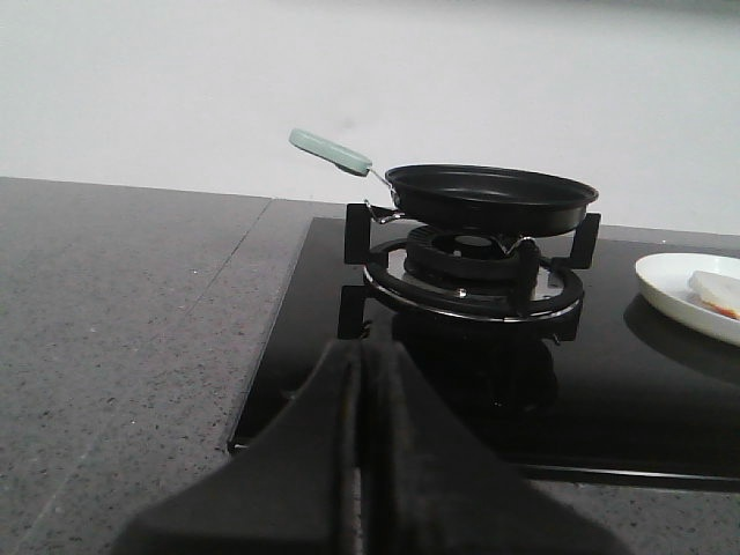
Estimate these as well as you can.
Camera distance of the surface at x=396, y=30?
Close to 67.9 centimeters.
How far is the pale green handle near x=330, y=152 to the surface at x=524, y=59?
approx 40.4 centimeters
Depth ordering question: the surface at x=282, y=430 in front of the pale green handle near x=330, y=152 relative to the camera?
Yes.
